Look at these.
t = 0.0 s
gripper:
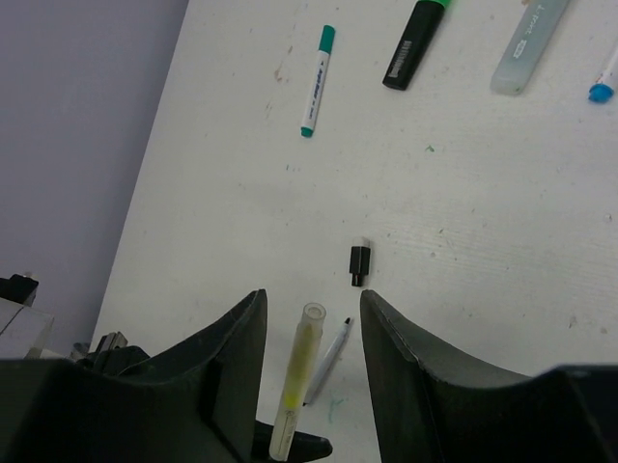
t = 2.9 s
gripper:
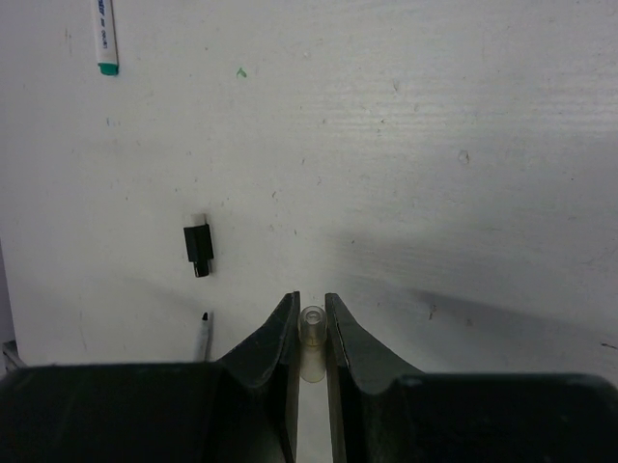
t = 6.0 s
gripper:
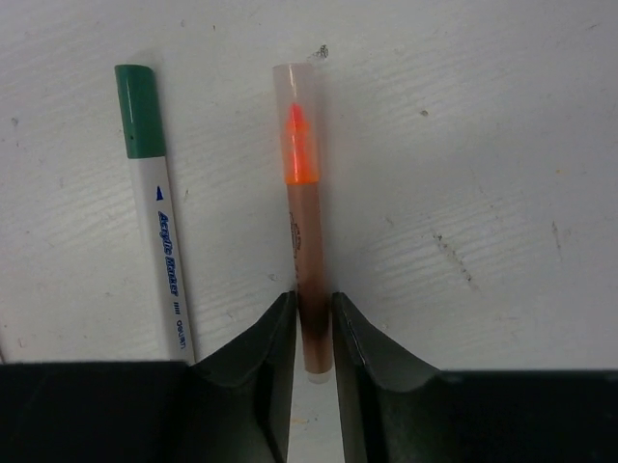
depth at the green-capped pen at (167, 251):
14.3 cm.
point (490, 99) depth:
13.1 cm.
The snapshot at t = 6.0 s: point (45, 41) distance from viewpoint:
13.0 cm.
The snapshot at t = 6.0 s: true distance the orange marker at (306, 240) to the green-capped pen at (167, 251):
5.3 cm.
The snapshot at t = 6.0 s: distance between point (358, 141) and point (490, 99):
4.8 cm.
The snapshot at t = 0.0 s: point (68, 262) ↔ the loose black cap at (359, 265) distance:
54.4 cm.
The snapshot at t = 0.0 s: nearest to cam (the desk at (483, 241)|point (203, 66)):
The desk at (483, 241).
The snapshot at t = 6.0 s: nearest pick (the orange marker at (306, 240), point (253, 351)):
Point (253, 351).
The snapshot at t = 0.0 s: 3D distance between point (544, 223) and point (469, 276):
5.8 cm.
